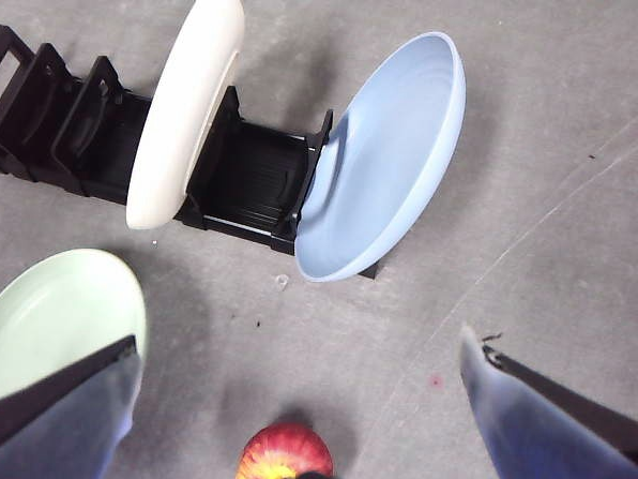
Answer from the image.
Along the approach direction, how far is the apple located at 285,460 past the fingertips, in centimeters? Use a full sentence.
Only counting the approach direction, the apple located at 285,460 is forward of the fingertip plane by 14.3 centimeters.
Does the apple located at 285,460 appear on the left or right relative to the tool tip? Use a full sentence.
With respect to the fingers, the apple located at 285,460 is located on the left.
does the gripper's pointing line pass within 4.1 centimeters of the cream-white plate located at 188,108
no
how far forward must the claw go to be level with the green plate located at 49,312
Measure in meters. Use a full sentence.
The along-axis distance from the fingertips to the green plate located at 49,312 works out to 0.275 meters.
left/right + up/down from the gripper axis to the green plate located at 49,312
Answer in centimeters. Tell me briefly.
Move 22.9 centimeters to the left and 13.4 centimeters down.
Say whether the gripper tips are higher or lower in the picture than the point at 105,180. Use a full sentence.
The gripper tips are lower in the picture.
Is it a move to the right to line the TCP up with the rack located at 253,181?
no
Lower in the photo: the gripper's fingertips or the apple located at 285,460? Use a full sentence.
In the photo, the apple located at 285,460 appears lower than the gripper's fingertips.
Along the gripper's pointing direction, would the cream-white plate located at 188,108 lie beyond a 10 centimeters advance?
yes
